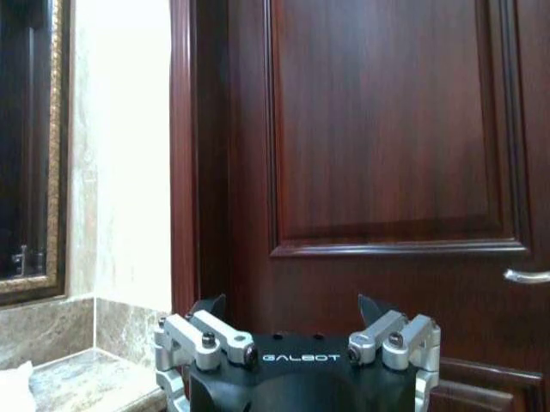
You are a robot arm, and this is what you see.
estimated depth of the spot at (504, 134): 416 mm
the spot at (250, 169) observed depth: 672 mm
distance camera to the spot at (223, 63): 707 mm
